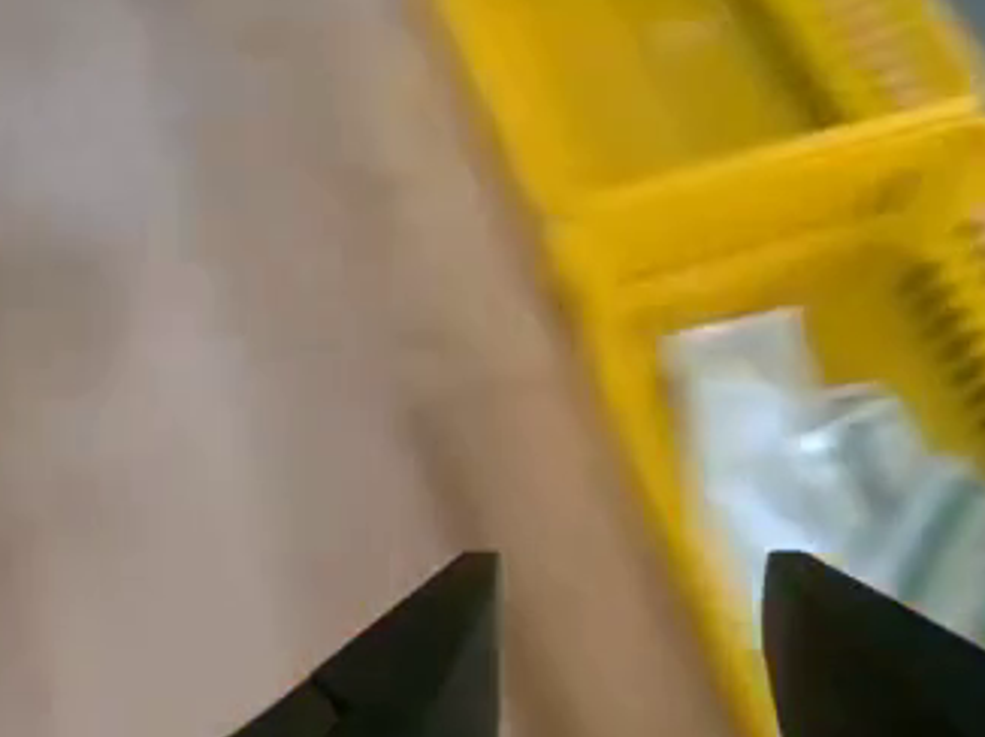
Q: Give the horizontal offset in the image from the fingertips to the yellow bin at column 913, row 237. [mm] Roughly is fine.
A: Approximately 81 millimetres right.
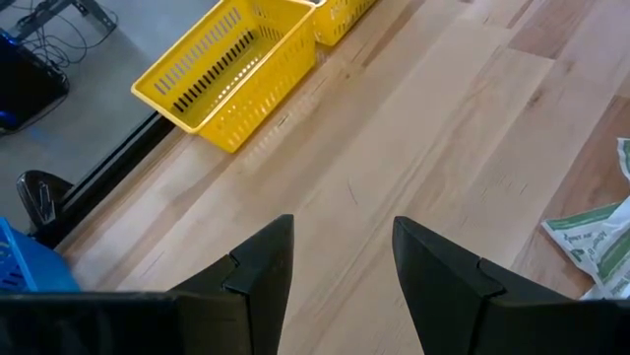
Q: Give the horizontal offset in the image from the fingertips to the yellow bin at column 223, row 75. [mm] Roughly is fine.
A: Approximately 112 millimetres left.
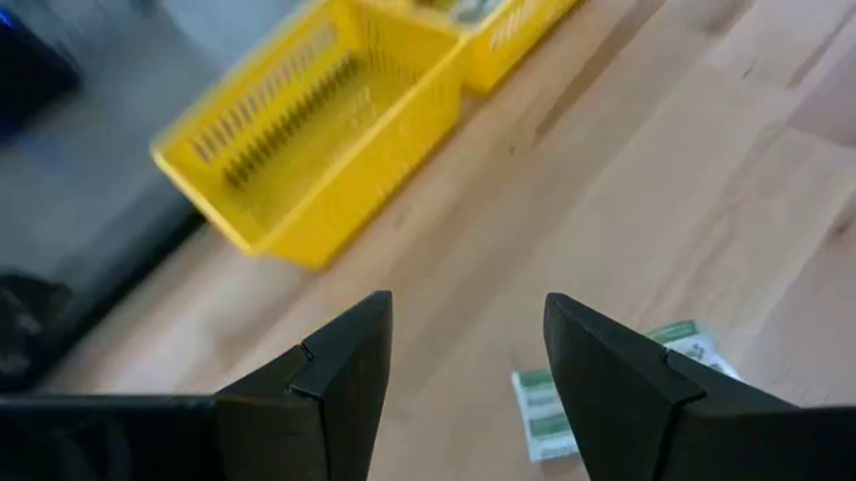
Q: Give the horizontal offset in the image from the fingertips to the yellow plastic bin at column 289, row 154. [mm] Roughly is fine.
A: Approximately 103 millimetres left.
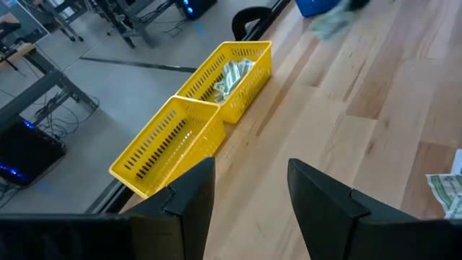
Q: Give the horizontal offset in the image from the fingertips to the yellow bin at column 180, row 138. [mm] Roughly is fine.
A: Approximately 98 millimetres left.
